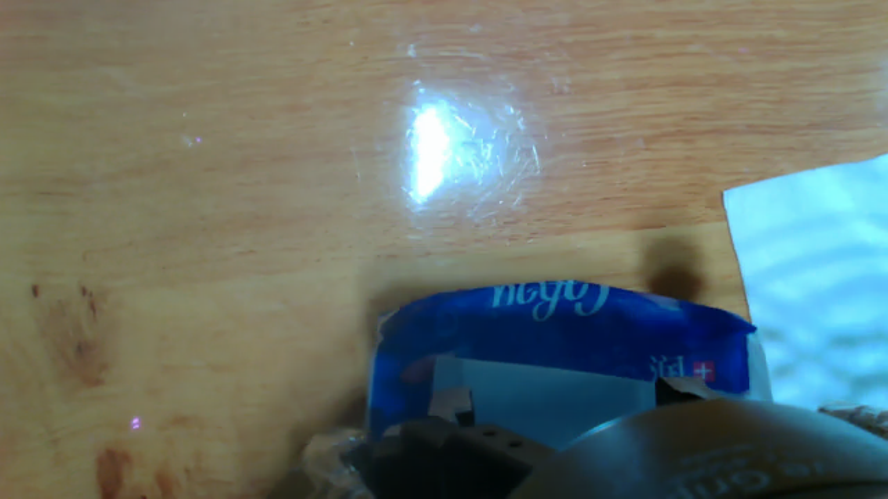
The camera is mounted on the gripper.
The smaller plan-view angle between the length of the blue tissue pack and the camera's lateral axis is 4°.
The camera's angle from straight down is 2°.
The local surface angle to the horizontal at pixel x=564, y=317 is 13°.
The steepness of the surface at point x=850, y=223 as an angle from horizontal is 1°.
